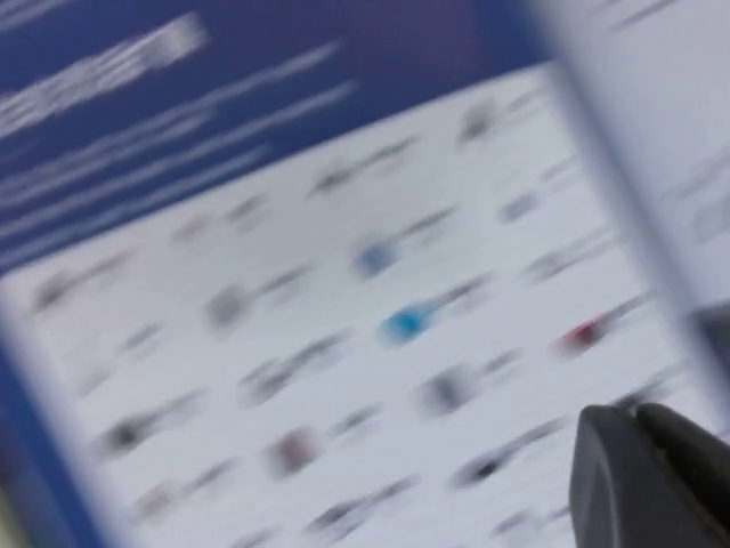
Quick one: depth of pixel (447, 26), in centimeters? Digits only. 23.5
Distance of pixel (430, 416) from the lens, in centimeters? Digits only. 22.3
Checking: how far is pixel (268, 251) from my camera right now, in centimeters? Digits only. 21.9
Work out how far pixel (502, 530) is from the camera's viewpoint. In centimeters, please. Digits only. 22.4
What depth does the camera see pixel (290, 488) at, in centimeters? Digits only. 21.4
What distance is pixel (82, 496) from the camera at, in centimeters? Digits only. 20.4
